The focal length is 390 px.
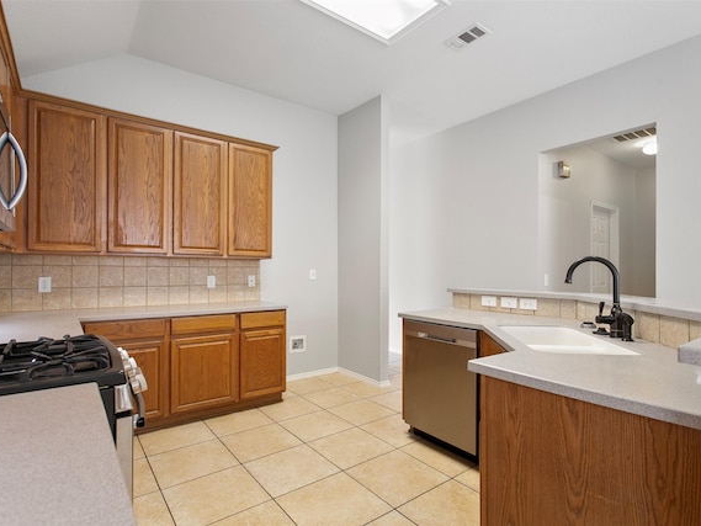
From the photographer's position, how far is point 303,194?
4.22 m

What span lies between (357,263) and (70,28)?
9.44 feet

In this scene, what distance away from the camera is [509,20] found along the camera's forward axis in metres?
2.72

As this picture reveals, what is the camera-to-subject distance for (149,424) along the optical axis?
9.15 ft

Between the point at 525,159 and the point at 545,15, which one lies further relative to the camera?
the point at 525,159

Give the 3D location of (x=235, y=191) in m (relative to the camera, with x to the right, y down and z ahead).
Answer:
(-1.00, -0.62, 3.40)

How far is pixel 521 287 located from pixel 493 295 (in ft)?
5.00

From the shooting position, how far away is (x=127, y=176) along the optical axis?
290 cm

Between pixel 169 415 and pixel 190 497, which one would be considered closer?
pixel 190 497

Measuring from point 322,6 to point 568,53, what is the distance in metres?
2.03

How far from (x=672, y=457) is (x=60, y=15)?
10.7ft

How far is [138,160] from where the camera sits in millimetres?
2946

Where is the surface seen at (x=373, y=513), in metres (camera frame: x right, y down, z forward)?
(0.12, 1.23, 1.91)

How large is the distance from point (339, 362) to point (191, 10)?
11.4ft

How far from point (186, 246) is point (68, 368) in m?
2.11

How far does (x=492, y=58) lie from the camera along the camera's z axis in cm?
322

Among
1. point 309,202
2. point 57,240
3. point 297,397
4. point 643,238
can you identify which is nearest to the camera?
point 57,240

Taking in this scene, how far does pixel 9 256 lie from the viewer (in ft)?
8.91

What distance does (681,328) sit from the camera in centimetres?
146

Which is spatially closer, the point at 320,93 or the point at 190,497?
the point at 190,497

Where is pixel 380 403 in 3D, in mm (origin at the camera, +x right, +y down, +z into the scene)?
(262, 1234, 3402)

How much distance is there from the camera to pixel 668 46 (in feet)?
9.76

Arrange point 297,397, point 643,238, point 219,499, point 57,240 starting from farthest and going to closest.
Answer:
point 643,238 > point 297,397 > point 57,240 > point 219,499
